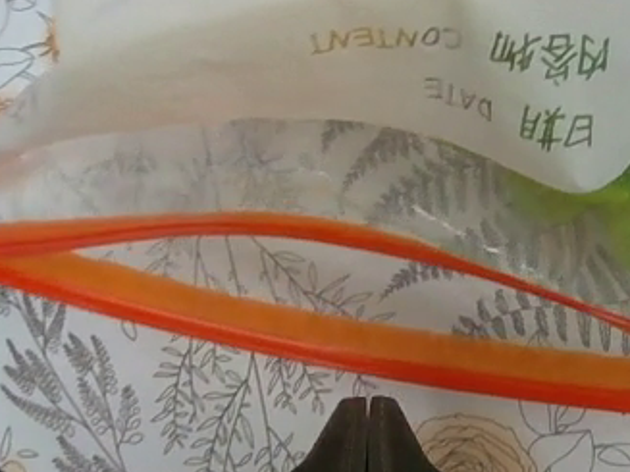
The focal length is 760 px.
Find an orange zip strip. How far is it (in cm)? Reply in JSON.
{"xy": [26, 255], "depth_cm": 21.6}
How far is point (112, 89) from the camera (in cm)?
12.6
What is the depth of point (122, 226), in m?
0.214
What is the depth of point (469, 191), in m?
0.196
